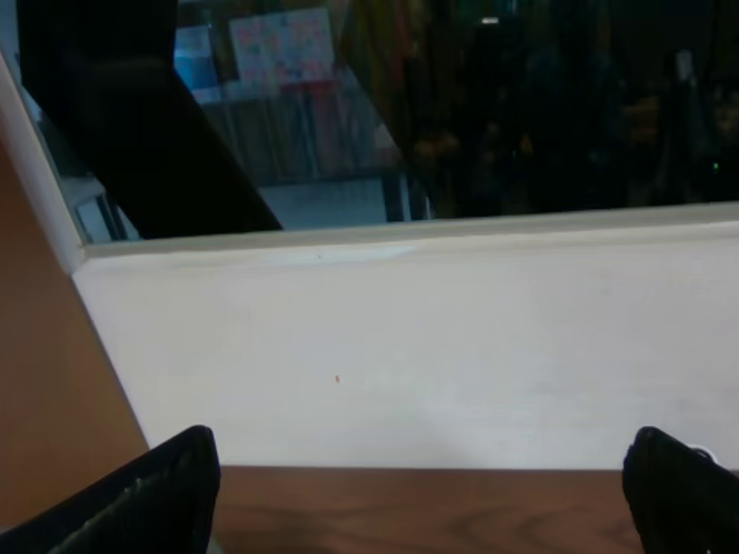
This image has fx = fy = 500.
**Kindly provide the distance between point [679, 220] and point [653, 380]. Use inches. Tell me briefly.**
Point [653, 380] lies at a distance from point [679, 220] of about 8.5 in.

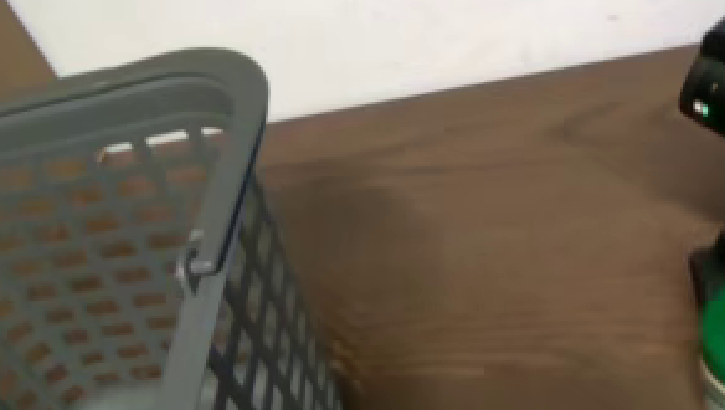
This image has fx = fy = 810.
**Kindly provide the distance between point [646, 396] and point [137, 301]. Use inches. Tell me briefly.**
Point [137, 301] lies at a distance from point [646, 396] of about 13.7 in.

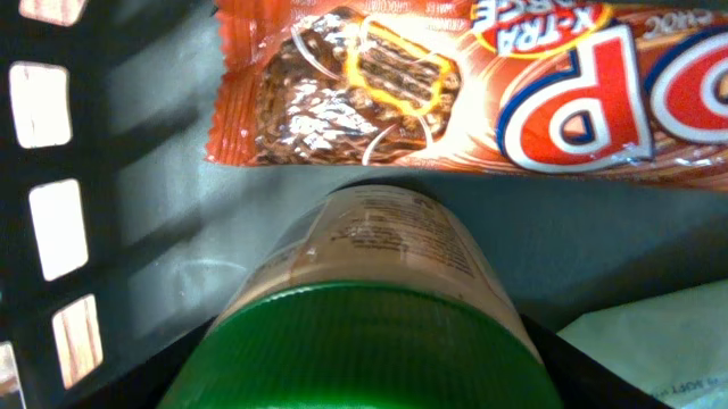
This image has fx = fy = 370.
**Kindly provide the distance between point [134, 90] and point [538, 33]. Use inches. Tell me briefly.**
Point [538, 33] lies at a distance from point [134, 90] of about 4.3 in.

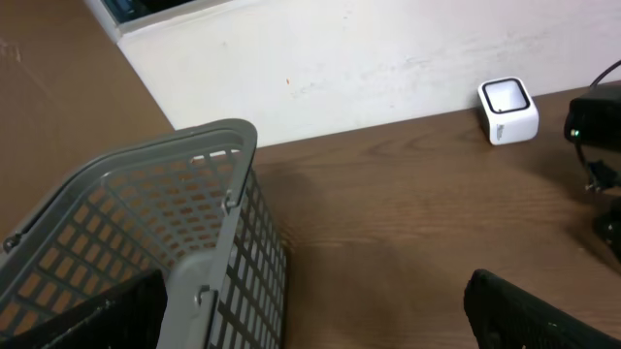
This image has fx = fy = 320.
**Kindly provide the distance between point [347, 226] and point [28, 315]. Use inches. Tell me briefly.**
Point [28, 315] lies at a distance from point [347, 226] of about 18.2 in.

